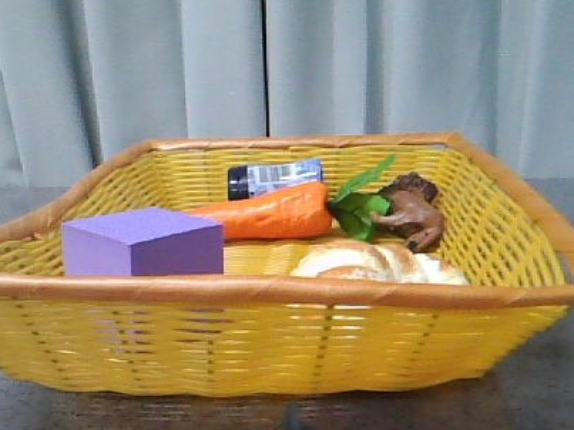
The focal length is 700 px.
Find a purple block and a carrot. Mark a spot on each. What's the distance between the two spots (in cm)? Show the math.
Purple block: pixel (151, 241), depth ≈ 33.0 cm
Carrot: pixel (294, 210), depth ≈ 52.0 cm
Difference in the image plane ≈ 8.3 cm
Depth difference = 52.0 - 33.0 = 19.0 cm
Total distance = √(difference in the image plane² + depth difference²) = √(8.3² + 19.0²) = 20.7 cm
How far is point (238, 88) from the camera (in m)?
0.734
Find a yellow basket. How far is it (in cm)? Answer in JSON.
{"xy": [252, 329], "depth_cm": 27.1}
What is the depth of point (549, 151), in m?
0.726
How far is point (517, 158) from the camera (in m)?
0.736
